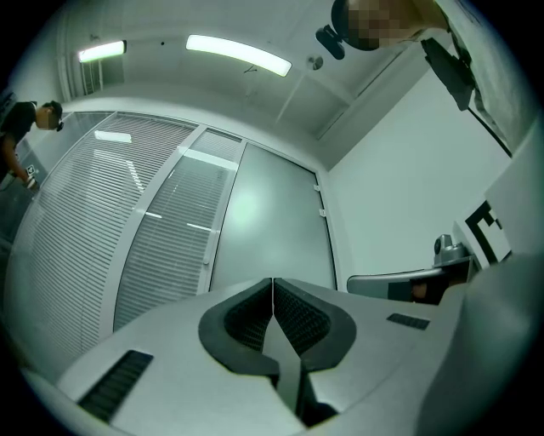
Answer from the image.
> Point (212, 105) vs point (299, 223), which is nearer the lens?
point (299, 223)
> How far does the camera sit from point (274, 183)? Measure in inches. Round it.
43
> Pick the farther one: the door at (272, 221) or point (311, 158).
point (311, 158)
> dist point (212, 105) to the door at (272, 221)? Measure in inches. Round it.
73
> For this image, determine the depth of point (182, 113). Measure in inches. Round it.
40
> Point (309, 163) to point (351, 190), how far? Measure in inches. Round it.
25
